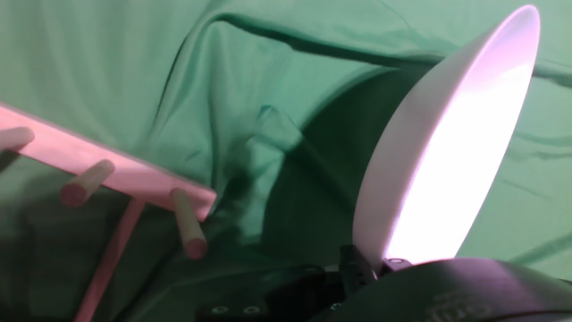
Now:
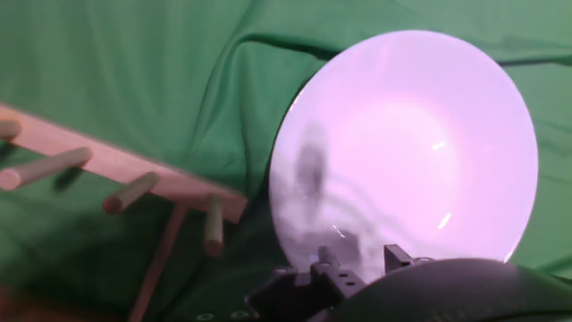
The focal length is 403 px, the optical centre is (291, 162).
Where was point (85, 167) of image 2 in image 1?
[23, 152]
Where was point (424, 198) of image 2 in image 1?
hidden
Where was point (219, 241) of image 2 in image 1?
[203, 240]
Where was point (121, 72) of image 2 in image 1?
[72, 44]
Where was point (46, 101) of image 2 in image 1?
out of view
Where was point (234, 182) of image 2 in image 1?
[198, 178]
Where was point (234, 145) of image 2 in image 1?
[201, 135]
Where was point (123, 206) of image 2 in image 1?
[86, 196]
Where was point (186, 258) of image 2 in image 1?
[139, 260]
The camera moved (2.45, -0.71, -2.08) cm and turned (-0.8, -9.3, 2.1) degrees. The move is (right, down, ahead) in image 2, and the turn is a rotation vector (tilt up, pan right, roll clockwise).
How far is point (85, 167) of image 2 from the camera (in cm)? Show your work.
Match in image 1: (23, 152)
Lens distortion: small
Without the rotation = (23, 152) rotated by (0.8, 9.3, -2.1) degrees = (109, 155)
Disparity in x = 109 - 85 = 24 px
Pixels from centre = 109 - 291 = -182 px
Depth = (focal length * move right - pixels from centre * move ahead) / disparity = (403 * 2.45 - (-182) * (-2.08)) / 24 = (987.35 - 378.56) / 24 = 608.79 / 24 = 25.4 cm
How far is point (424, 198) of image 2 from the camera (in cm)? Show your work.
Match in image 1: hidden, so can't triangulate
Depth by eye: about 31.9 cm
